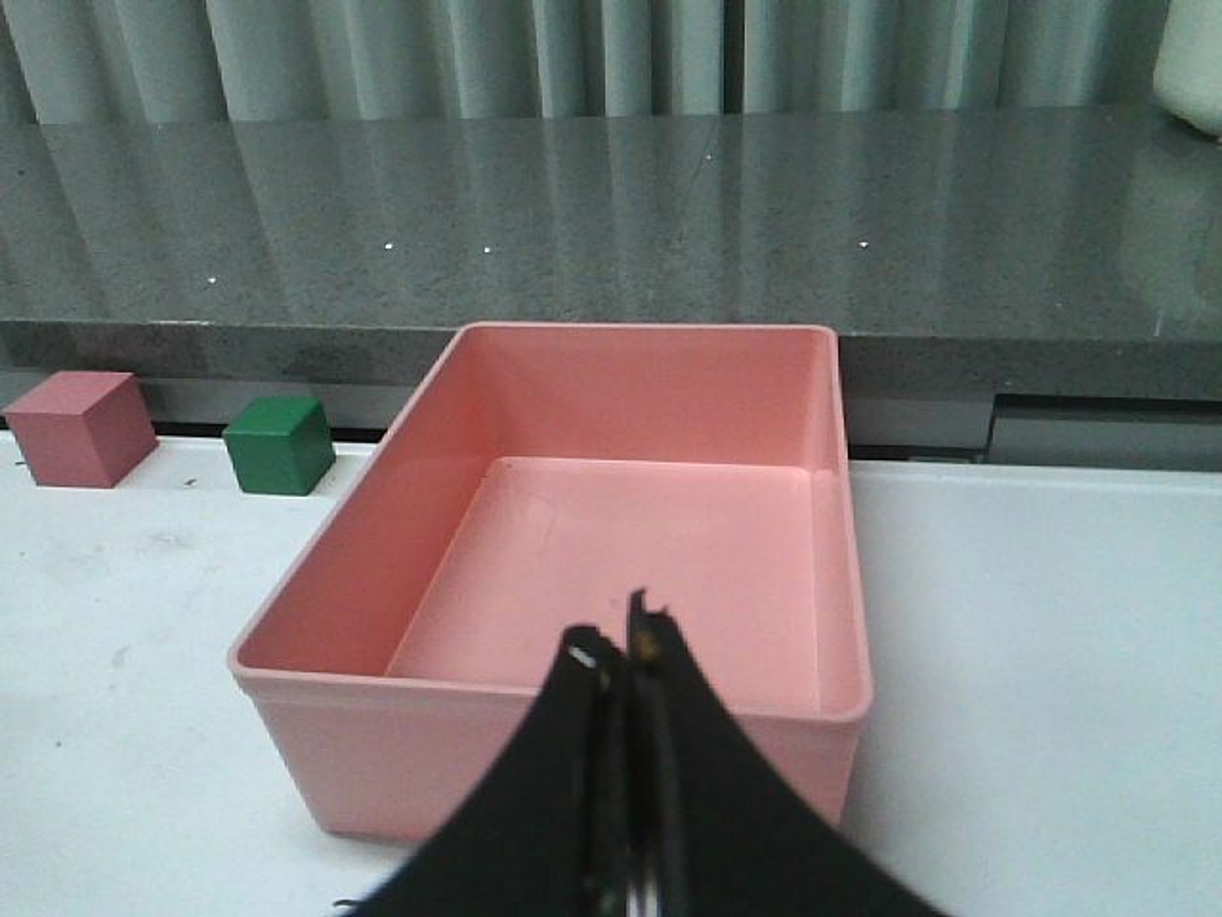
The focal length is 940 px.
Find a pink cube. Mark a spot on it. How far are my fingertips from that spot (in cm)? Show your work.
Where the fingertips would meet: pixel (628, 694), depth ≈ 11.7 cm
Pink cube: pixel (83, 428), depth ≈ 63.8 cm
Forward = object depth - fingertip depth = 63.8 - 11.7 = 52.1 cm
Right of the fingertips ≈ -35.4 cm
Down from the fingertips ≈ -3.7 cm
Total distance = sqrt(forward^2 + right^2 + down^2) = sqrt(52.1^2 + (-35.4)^2 + (-3.7)^2) = 63.1 cm
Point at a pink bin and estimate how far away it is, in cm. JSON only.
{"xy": [566, 467], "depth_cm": 64.4}
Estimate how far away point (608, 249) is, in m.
0.758
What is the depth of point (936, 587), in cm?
52.5
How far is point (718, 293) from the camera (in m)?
0.666
